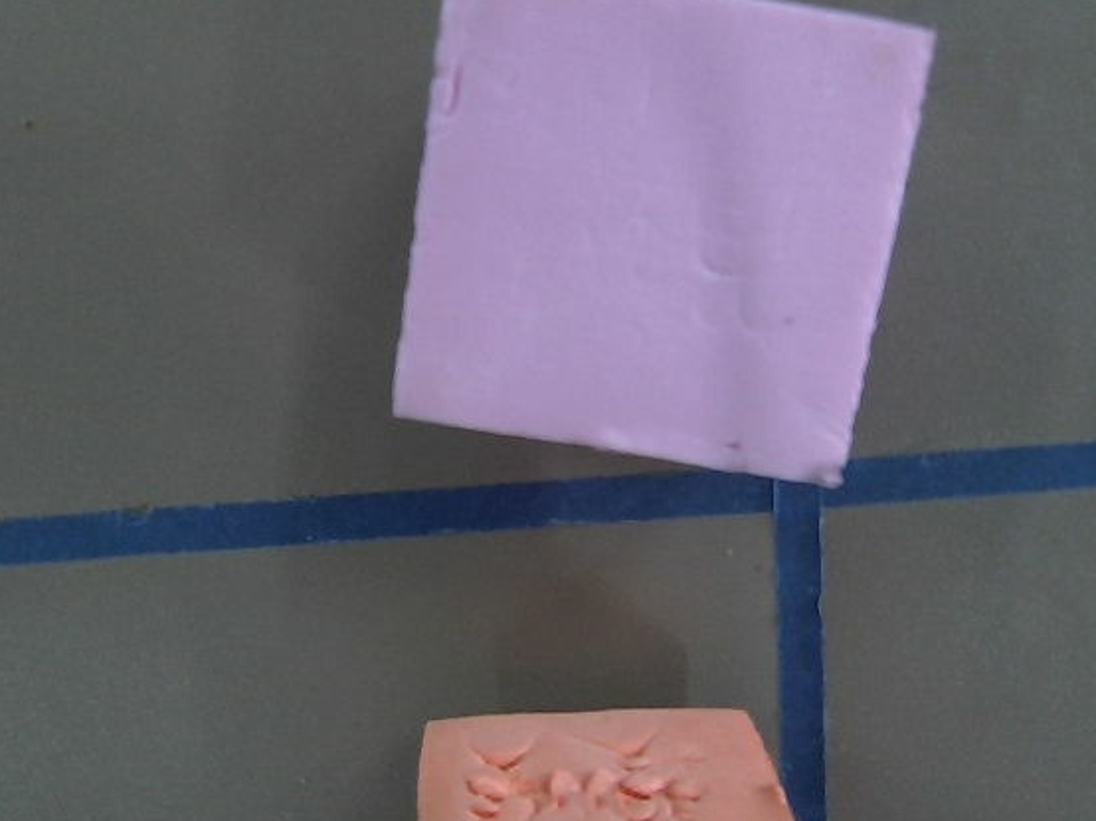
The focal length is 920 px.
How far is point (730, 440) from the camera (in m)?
0.12
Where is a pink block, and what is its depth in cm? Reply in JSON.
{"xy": [663, 182], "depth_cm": 11.7}
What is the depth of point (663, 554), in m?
0.19
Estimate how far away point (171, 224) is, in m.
0.17
